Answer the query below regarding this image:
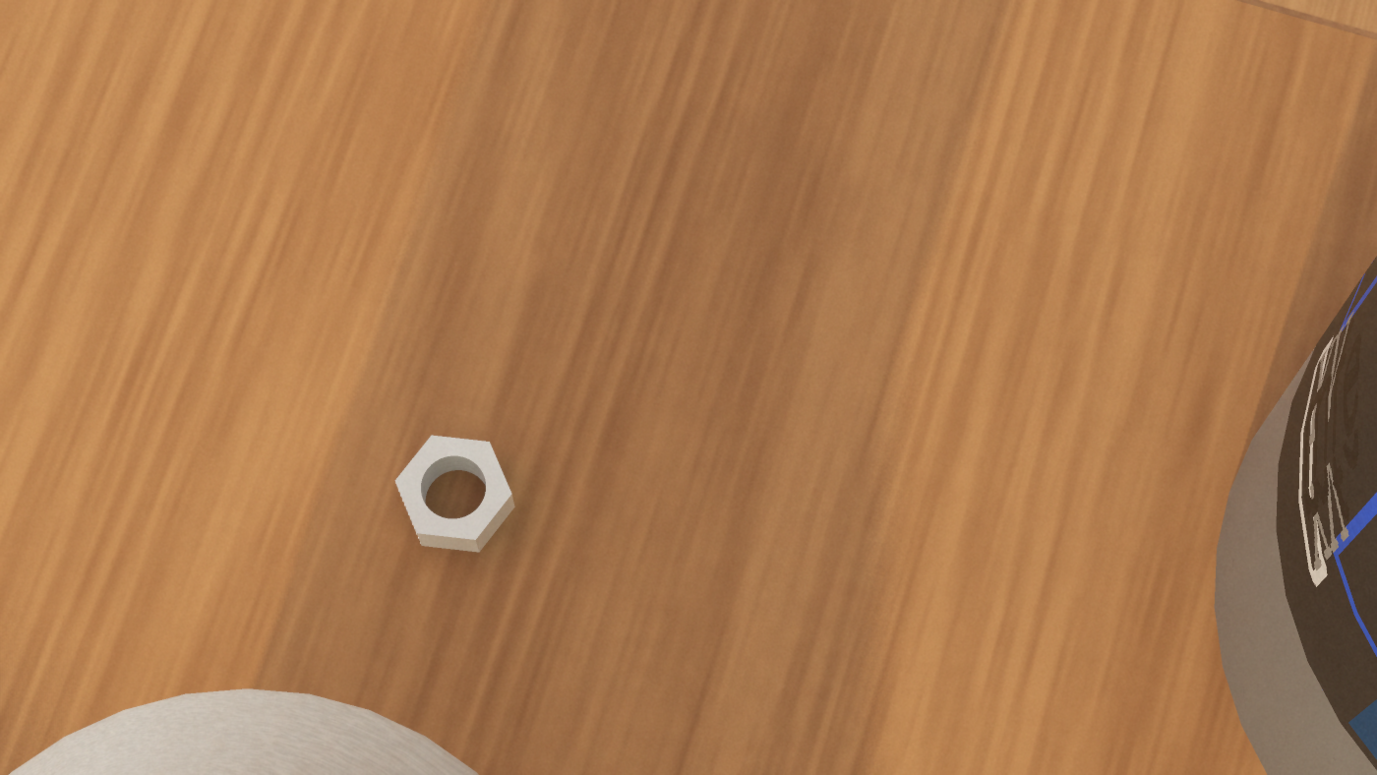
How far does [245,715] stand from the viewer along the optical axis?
0.239 metres

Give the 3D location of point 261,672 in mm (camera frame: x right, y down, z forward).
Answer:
(-54, 36, 360)

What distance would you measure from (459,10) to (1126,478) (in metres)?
0.109

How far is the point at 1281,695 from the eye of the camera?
0.335m

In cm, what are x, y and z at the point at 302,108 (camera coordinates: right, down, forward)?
(-5.1, -3.7, 38.2)

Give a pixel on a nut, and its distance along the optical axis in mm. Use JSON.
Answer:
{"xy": [441, 462], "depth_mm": 362}

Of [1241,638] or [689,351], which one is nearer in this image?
[1241,638]

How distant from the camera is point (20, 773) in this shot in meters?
0.242

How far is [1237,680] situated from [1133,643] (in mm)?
14

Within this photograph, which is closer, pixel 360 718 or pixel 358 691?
pixel 360 718

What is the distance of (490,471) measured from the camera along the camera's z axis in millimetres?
360

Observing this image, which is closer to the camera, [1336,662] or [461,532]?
[1336,662]

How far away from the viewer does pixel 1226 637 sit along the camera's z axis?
356 millimetres

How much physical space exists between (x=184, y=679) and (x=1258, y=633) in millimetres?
132

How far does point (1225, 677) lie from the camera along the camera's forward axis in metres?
0.359

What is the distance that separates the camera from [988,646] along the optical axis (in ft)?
1.183

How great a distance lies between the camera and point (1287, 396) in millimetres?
339
